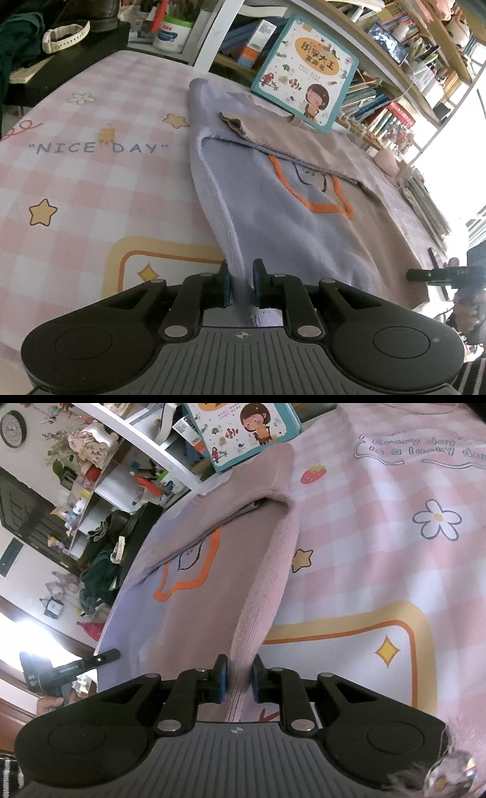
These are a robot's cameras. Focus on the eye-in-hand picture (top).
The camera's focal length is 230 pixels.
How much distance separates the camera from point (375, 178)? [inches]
Approximately 21.7 inches.

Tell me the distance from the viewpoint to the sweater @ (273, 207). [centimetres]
That's 22.4 centimetres.

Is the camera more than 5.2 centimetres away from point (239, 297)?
yes

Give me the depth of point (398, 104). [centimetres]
It's about 67.5 centimetres away.

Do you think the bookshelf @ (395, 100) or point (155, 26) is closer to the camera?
Point (155, 26) sits closer.

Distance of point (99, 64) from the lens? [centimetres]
About 28.9 centimetres.

